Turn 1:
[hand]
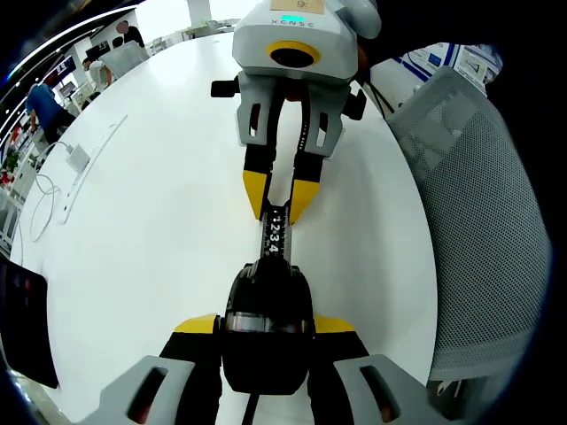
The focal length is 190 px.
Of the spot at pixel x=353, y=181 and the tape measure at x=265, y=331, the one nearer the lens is the tape measure at x=265, y=331.
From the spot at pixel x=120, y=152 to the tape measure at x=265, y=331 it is 0.371 m.
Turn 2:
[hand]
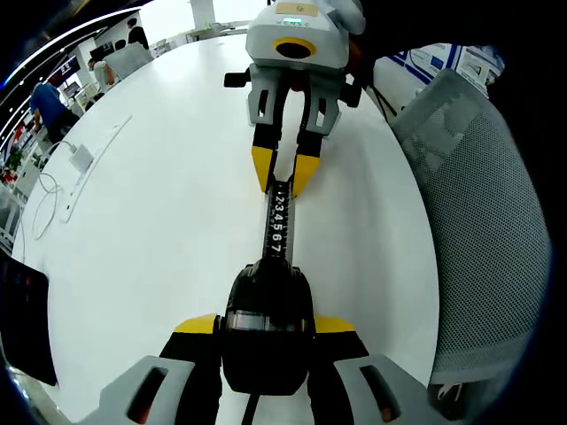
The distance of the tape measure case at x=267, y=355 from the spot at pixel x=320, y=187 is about 0.179 m.
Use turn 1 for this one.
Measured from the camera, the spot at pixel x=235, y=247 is 0.175 m away.
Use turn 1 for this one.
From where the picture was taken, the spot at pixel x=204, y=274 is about 0.164 m away.
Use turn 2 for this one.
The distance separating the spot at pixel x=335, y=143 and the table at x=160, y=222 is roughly 0.249 m.
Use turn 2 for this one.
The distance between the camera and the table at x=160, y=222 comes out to 0.187 m.
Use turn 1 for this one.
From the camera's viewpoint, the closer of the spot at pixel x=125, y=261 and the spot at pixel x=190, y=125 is the spot at pixel x=125, y=261.
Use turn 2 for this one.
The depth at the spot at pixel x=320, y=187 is 0.206 m.
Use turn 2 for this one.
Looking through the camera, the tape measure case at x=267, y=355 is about 0.068 m away.
